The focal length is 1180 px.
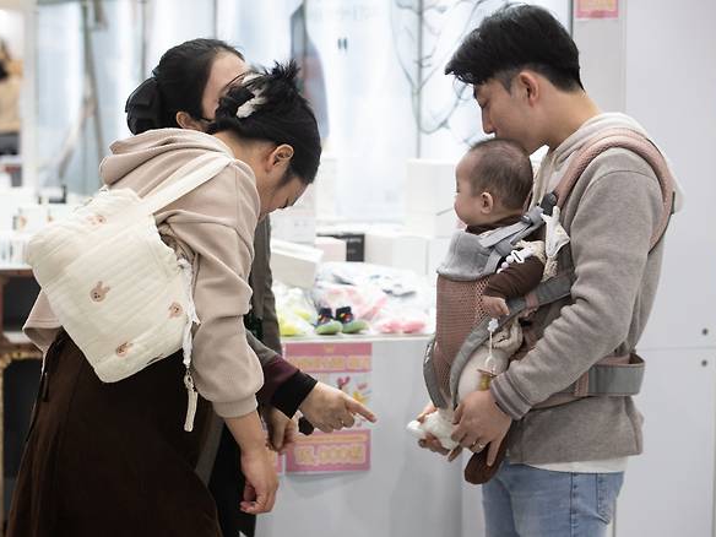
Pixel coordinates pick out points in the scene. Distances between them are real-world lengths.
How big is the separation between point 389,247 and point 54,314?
2307 millimetres

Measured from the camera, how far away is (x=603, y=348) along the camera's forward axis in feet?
6.68

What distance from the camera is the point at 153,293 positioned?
1.75m

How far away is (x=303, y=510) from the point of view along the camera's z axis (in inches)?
130

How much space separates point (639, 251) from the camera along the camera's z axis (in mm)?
2006

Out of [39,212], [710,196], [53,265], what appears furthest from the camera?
[39,212]

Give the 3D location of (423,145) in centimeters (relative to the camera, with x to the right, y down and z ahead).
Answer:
(28, -53, 502)

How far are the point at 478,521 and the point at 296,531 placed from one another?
532 mm

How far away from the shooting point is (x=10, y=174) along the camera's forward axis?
823 centimetres

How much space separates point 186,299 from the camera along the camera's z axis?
69.6 inches

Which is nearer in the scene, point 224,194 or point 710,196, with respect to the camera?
point 224,194

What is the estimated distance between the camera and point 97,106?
290 inches

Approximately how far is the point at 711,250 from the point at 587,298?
138 centimetres

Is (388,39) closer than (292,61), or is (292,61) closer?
(292,61)

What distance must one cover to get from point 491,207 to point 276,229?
170 cm

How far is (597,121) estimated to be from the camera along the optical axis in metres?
2.14

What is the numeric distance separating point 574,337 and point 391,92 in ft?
10.6

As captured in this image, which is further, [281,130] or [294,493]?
[294,493]

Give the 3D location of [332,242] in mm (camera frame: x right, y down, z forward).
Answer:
(-86, -91, 4038)

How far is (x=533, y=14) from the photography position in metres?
2.15

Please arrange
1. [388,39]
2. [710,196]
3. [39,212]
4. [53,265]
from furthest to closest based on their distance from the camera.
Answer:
[388,39]
[39,212]
[710,196]
[53,265]

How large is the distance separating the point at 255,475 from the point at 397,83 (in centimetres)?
342

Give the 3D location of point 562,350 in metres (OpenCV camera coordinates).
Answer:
(0.35, 0.14, 2.02)
